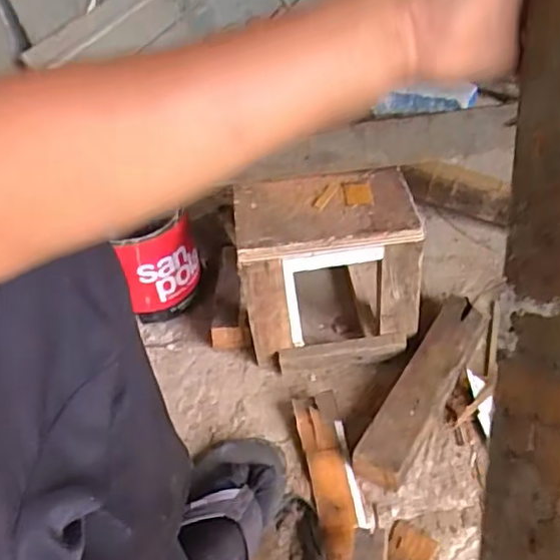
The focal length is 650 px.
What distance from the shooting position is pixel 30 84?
0.286 meters

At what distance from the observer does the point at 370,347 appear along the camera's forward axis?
866mm

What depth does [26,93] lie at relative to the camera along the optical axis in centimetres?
28.1

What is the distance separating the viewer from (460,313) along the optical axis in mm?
898

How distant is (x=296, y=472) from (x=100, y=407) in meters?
0.416

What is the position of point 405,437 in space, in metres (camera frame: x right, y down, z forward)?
(0.146, 0.183, 0.747)

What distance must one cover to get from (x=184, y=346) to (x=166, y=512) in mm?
435

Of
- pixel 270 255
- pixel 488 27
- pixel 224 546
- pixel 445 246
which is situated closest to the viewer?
pixel 488 27

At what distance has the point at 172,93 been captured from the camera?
0.302m

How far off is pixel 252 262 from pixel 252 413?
0.204 metres

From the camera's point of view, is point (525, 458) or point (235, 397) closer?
point (525, 458)

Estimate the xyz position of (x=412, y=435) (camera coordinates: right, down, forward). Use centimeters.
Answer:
(15.5, 18.1, 75.0)

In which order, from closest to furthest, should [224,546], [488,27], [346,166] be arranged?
1. [488,27]
2. [224,546]
3. [346,166]

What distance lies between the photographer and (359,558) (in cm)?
66.8

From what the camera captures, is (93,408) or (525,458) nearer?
(525,458)

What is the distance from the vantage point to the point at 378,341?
86.5 centimetres

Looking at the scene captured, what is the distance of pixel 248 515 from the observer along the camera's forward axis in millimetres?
711

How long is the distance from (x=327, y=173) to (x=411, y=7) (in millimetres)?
522

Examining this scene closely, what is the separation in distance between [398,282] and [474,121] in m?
0.231

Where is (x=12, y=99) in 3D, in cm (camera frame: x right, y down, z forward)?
(-11.1, -7.6, 27.8)

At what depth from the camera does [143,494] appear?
47.8 cm

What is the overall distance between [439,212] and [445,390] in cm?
40.1

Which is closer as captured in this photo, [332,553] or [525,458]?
[525,458]
